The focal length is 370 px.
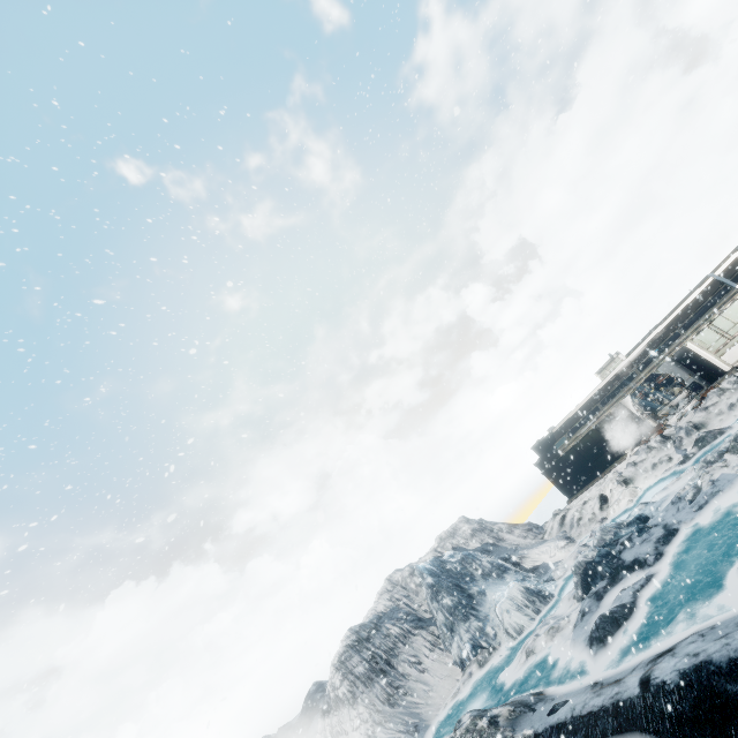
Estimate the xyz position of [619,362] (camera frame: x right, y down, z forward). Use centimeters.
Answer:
(2121, -54, 3120)

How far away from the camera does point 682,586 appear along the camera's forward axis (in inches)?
442

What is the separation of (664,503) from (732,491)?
4.32 metres

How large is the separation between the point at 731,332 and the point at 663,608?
776 inches

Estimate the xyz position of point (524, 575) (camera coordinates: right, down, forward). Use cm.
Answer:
(931, 1243, 2216)

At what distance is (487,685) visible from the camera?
52.7ft

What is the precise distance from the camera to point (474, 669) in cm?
1792

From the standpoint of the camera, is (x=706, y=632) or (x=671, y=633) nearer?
(x=706, y=632)

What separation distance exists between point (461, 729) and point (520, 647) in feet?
20.9

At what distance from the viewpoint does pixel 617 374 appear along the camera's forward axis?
28.8 m

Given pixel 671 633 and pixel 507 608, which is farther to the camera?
pixel 507 608

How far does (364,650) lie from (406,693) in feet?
10.8

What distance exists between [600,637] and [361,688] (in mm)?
13889

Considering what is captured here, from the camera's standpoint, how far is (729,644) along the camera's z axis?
23.3ft

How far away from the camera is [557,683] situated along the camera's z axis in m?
11.9

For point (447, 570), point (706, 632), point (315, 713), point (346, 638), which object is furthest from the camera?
point (315, 713)

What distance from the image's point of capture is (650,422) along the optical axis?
2572cm

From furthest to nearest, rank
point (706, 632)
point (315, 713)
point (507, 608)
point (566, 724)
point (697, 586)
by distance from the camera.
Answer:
point (315, 713)
point (507, 608)
point (697, 586)
point (566, 724)
point (706, 632)

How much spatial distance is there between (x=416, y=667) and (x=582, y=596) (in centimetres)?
1101

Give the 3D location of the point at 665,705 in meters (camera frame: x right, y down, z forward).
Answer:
(5.85, 6.62, 7.27)

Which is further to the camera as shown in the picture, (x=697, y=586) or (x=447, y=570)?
(x=447, y=570)

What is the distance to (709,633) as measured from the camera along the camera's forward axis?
7.88 meters

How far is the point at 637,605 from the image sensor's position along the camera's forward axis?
37.8 feet
